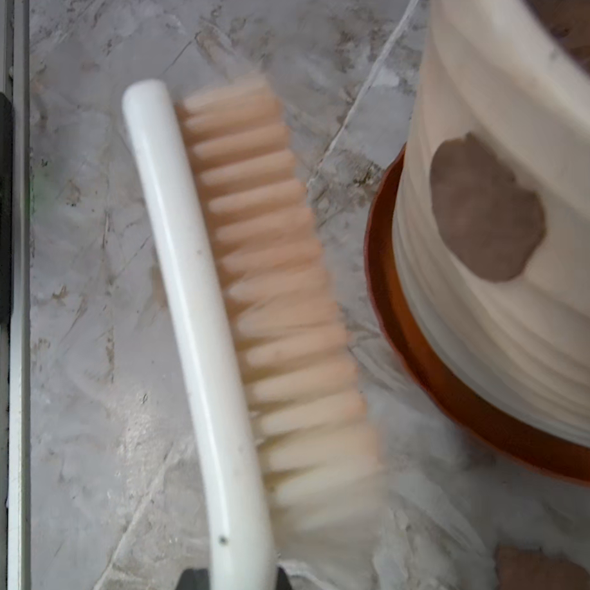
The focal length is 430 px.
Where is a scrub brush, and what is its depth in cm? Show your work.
Position in the image: (233, 243)
Edge pixels: (190, 404), (356, 381)
Size in pixels = sqrt((356 - 190)**2 + (404 - 381)**2) = 168 px
Real size ~ 2.9 cm
Depth = focal length * real size / size in pixels = 430 * 2.9 / 168 = 7.4 cm
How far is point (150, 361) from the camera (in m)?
0.277
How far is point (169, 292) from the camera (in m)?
0.072
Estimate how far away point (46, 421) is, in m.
0.280
